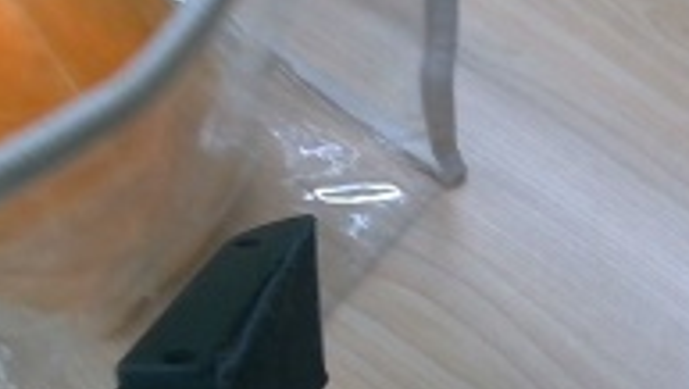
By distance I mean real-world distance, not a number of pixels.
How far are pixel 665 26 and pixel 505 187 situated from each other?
118 mm

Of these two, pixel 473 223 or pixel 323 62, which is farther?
pixel 323 62

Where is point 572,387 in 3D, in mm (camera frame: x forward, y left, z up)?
(288, -88, -75)

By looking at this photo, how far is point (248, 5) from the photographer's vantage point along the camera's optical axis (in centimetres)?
38.8

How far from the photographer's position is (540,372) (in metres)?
0.292

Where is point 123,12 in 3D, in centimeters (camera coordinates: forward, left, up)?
(24.7, 6.4, 5.4)

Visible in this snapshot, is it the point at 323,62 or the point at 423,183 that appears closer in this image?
the point at 423,183

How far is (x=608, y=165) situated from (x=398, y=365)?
0.125 metres

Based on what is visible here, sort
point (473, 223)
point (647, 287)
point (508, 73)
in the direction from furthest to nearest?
point (508, 73) → point (473, 223) → point (647, 287)

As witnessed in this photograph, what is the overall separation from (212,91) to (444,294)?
143 millimetres

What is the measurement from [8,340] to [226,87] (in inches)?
5.36

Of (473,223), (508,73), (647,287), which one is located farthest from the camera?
(508,73)

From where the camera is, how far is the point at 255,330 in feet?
0.254

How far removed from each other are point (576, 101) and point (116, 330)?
21.6 centimetres

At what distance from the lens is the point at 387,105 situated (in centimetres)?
35.4

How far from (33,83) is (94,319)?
125 millimetres

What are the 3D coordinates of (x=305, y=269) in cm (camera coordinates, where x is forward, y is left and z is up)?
(9.4, 0.4, -0.9)

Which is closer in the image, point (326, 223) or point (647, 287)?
point (647, 287)

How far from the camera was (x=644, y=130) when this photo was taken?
13.06 inches

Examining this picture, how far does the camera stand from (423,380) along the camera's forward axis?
0.976 feet

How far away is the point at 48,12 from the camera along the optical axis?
0.764ft

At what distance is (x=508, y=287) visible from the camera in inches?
12.15

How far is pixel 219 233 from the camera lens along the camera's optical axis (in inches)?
13.23
